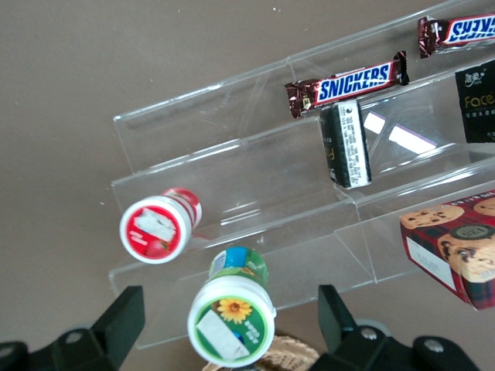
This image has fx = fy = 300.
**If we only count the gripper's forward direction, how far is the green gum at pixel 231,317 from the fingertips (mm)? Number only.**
22

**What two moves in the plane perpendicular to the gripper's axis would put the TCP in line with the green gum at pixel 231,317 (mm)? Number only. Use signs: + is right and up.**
-2, -30

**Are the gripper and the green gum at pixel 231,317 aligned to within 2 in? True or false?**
true

